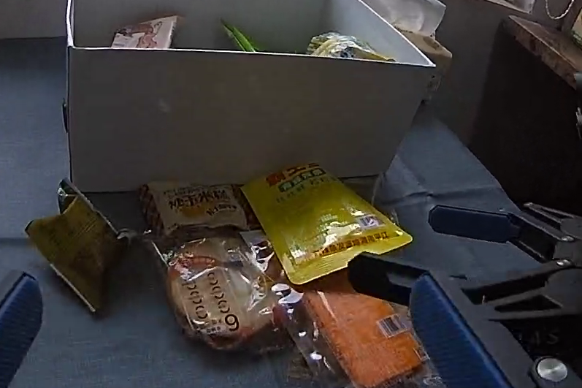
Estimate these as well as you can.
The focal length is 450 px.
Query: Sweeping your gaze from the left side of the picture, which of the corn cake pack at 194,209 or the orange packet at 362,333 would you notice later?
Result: the orange packet
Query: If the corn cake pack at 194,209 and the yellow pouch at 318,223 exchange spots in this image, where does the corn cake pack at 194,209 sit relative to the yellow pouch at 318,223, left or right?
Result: right
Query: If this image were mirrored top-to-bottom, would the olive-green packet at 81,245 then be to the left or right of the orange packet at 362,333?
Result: left
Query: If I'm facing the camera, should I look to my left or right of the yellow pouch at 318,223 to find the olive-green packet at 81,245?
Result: right
